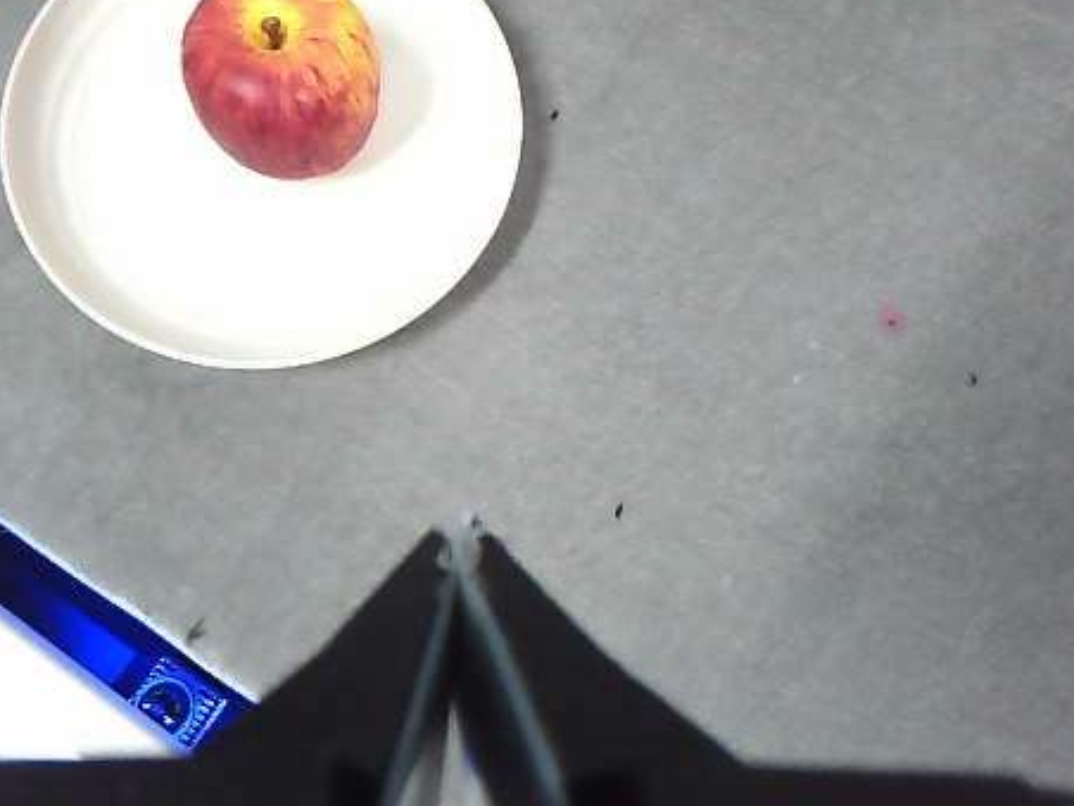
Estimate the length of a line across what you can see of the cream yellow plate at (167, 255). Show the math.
True size ≈ 20.3 cm
Edge pixels: (1, 131), (523, 131)
Apparent size = 523 − 1 = 522 px
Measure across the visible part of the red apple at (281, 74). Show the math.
True size ≈ 6.9 cm
Edge pixels: (184, 74), (378, 74)
Apparent size = 378 − 184 = 194 px
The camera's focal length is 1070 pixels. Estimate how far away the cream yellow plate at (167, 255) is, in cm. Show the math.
Distance from the camera = focal length × true size ÷ apparent size = 1070 × 20.3 ÷ 522 = 41.6 cm
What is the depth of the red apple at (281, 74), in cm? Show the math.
Distance from the camera = focal length × true size ÷ apparent size = 1070 × 6.9 ÷ 194 = 38.1 cm
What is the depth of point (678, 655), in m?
0.40
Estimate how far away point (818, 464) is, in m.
0.41
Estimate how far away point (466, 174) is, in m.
0.43
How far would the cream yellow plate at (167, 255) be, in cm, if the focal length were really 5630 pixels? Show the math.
Distance from the camera = focal length × true size ÷ apparent size = 5630 × 20.3 ÷ 522 = 218.9 cm
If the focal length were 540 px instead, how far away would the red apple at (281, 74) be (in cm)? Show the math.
Distance from the camera = focal length × true size ÷ apparent size = 540 × 6.9 ÷ 194 = 19.2 cm
